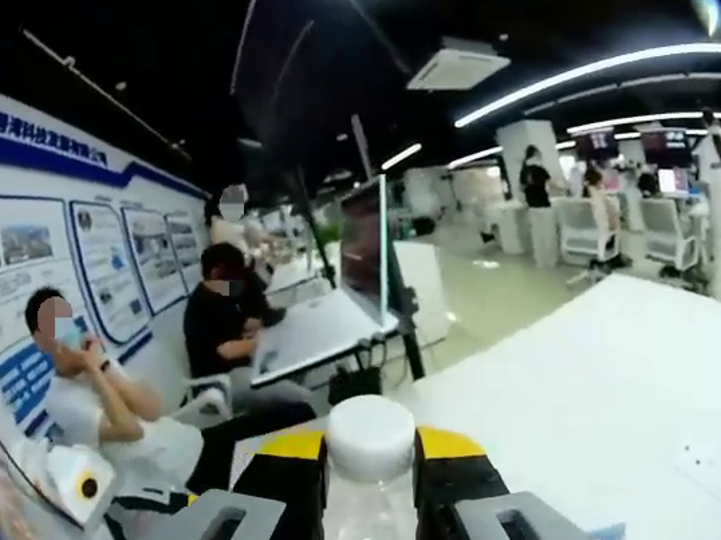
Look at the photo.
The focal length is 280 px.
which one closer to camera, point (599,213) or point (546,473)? point (546,473)
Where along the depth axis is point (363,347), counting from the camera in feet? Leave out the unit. 1.5
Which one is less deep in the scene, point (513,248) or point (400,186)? point (513,248)
